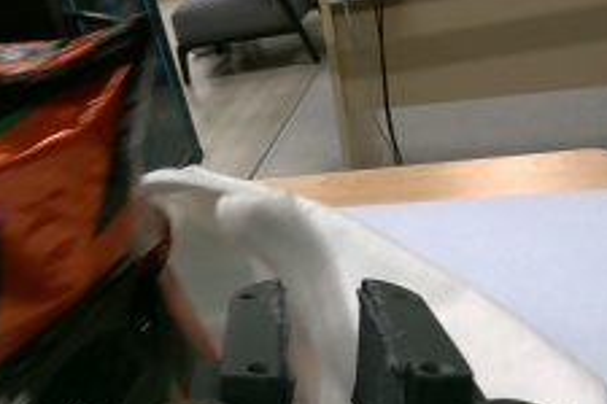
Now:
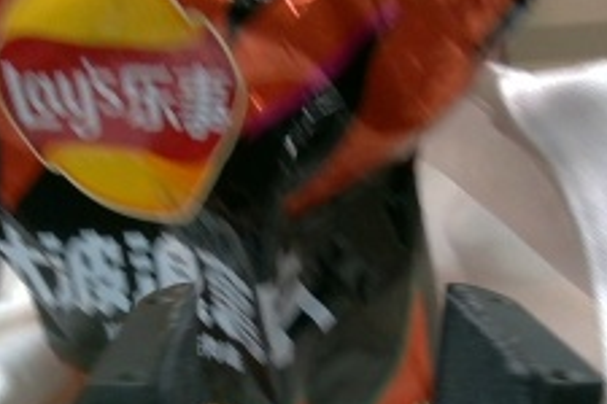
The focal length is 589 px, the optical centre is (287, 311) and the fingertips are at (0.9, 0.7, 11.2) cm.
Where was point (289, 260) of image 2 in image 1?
[15, 402]
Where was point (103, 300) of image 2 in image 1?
out of view
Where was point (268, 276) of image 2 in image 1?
out of view
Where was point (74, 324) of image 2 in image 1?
out of view
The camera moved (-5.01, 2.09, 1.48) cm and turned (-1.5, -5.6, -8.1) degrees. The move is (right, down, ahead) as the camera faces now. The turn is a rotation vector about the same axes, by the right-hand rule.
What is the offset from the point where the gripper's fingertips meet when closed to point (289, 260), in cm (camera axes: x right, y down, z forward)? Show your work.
Same point in image 1: (15, 402)
Lens distortion: small
Without the rotation = (15, 402) rotated by (1.5, 5.6, 8.1) degrees = (74, 349)
Disparity in x = 74 - 289 = -215 px
Pixels from centre = 74 - 287 = -213 px
Depth = (focal length · move right - pixels from centre · move ahead) / disparity = (589 · (-5.01) - (-213) · 1.48) / (-215) = (-2950.89 - (-315.24)) / (-215) = -2635.65 / (-215) = 12.3 cm
Right of the camera = (x - centre x) · depth / focal length = (289 - 287) · 12.3 / 589 = 0.0 cm
Down from the camera = (y - centre y) · depth / focal length = (260 - 311) · 12.3 / 589 = -1.1 cm
Offset = (right, down, depth) - fingertips = (0.0, -1.1, 12.3) - (0.9, 0.7, 11.2) = (-0.9, -1.8, 1.1) cm
Between the fingers? no
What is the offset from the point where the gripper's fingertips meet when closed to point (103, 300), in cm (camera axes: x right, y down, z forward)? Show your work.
Same point in image 1: out of view, so can't triangulate
Depth by eye ≈ 15.0 cm
Right of the camera = (x - centre x) · depth / focal length = (103 - 287) · 15.0 / 589 = -4.7 cm
Down from the camera = (y - centre y) · depth / focal length = (300 - 311) · 15.0 / 589 = -0.3 cm
Offset = (right, down, depth) - fingertips = (-4.7, -0.3, 15.0) - (0.9, 0.7, 11.2) = (-5.6, -1.0, 3.8) cm
Between the fingers? no
